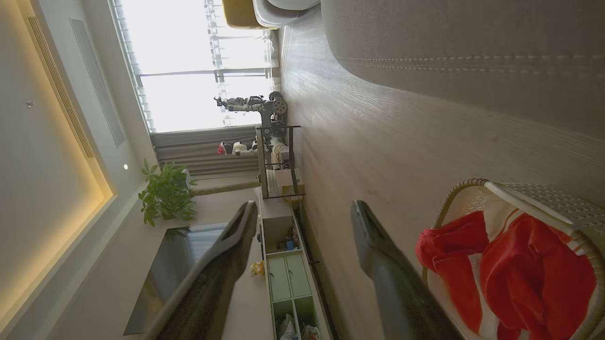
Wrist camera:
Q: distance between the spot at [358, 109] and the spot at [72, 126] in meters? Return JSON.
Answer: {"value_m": 3.47}
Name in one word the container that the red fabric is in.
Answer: Basket
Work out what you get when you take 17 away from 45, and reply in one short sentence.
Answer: Taking 17 away from 45 leaves 28.
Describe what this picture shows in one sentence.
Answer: It is a sideways view of a living room with a large window, a plant, low furniture and a basket on the floor, seen past two dark gripper fingers.
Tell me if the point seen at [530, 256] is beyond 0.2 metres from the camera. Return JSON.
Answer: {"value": true}
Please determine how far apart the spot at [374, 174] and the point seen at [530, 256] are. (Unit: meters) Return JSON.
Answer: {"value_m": 0.68}
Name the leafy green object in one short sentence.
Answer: It is a plant.
